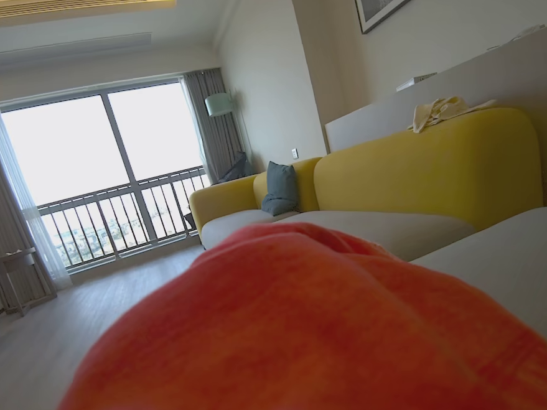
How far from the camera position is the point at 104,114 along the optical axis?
3.378m

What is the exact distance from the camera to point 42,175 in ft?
10.379

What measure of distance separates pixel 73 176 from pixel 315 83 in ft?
8.922

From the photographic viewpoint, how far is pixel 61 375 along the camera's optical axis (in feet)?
4.593

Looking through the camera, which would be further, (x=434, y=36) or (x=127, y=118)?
(x=127, y=118)

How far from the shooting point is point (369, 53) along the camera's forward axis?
6.449 feet

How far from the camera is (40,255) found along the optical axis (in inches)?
113.97

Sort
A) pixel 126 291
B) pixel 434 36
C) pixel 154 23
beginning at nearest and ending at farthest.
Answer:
pixel 434 36
pixel 126 291
pixel 154 23

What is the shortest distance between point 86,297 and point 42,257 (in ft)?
2.517

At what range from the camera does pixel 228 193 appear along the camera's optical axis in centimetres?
284.3

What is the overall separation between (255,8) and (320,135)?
52.26 inches

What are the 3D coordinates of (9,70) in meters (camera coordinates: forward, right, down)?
(2.943, -2.603, -1.326)

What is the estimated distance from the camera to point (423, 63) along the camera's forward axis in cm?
165.5

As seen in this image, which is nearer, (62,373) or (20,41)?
(62,373)

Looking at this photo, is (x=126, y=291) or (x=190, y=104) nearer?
(x=126, y=291)

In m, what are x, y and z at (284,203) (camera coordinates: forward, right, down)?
(1.988, 0.073, -0.006)

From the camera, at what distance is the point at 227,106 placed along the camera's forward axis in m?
3.470

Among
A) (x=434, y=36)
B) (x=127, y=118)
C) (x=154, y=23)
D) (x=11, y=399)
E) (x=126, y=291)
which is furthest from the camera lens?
(x=127, y=118)

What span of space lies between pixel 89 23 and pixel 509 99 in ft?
10.530

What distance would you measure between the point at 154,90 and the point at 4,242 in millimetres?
2167

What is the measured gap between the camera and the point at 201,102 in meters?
3.618

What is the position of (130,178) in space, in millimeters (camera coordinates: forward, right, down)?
(3464, -1602, -292)

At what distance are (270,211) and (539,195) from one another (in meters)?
1.406
